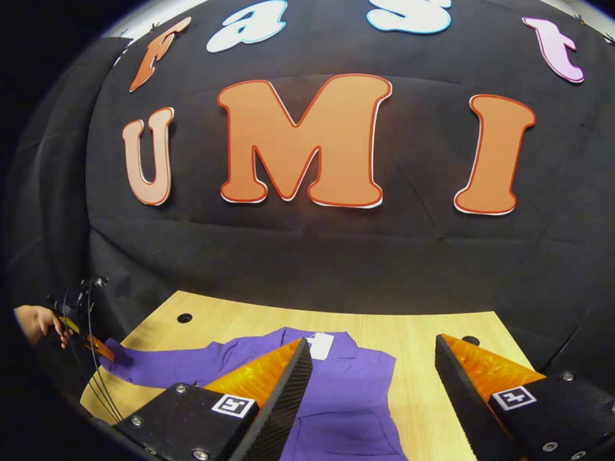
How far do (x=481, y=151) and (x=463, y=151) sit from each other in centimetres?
3.9

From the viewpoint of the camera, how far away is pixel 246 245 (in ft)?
1.989

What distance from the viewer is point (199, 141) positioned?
1.612ft

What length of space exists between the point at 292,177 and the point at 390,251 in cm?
27.8

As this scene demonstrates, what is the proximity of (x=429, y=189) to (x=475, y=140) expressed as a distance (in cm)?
14.7

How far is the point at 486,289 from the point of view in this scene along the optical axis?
526mm

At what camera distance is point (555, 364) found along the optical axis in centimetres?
45.5

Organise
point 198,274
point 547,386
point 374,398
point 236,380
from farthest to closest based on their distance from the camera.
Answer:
point 198,274 > point 374,398 > point 236,380 > point 547,386

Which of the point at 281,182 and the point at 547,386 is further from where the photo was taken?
the point at 281,182

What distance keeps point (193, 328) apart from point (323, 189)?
0.559 metres

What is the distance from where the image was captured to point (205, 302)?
74.8cm

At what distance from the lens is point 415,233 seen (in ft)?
1.614

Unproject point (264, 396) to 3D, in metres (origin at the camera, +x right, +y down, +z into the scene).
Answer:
(-0.024, 0.079, 0.084)

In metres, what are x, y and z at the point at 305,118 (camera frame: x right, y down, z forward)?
(-0.013, -0.229, 0.414)

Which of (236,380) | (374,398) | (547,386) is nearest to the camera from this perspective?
(547,386)

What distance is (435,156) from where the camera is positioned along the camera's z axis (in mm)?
401

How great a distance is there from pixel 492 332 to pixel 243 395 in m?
0.705

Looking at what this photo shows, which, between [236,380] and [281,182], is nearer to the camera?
[236,380]

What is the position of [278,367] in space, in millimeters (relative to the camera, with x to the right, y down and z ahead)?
(-19, 79, 112)

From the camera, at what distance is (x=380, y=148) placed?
417 mm

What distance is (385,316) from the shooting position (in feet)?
2.137

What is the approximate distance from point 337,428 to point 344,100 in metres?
0.641

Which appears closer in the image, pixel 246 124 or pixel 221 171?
pixel 246 124
